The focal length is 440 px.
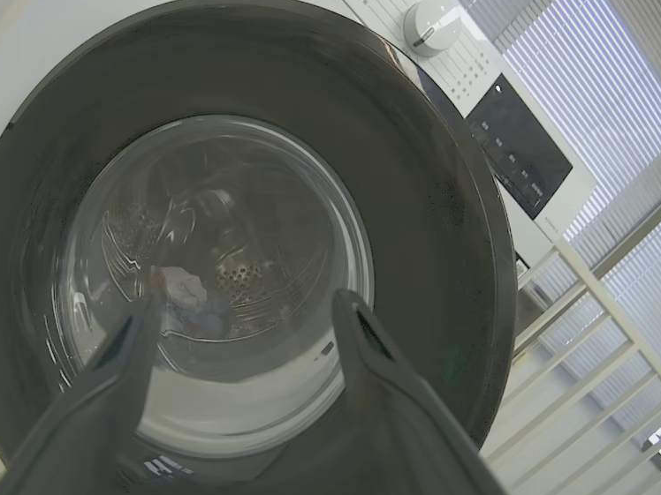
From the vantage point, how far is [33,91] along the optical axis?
13.74 inches

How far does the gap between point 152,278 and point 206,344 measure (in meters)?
0.10

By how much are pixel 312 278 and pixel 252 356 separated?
116mm

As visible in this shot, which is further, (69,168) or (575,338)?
(575,338)

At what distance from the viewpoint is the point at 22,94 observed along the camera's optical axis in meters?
0.36

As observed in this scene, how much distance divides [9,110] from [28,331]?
0.22 meters

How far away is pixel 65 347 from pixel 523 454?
6.256 feet

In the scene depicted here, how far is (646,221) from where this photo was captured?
1617 mm

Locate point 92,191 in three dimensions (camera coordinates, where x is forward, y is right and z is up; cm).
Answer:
(41.3, -24.6, 5.7)

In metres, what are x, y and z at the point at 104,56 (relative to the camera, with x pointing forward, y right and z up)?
(0.345, -0.197, 0.168)

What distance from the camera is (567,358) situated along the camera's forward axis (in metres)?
1.77

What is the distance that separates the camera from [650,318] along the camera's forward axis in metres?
1.78

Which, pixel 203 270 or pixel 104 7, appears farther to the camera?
pixel 203 270

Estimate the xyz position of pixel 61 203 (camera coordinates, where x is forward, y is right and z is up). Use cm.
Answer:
(39.3, -26.8, 4.3)

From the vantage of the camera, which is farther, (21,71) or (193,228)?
(193,228)

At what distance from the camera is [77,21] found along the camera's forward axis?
35.2cm

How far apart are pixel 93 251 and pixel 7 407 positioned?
171 millimetres

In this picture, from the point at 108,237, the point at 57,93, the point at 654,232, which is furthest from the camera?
the point at 654,232

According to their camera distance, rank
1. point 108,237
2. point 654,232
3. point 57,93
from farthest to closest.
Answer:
point 654,232 → point 108,237 → point 57,93

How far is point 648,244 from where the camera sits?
1667 mm

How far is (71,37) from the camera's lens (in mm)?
356

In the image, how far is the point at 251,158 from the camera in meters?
0.45

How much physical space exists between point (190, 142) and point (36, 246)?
18.7cm
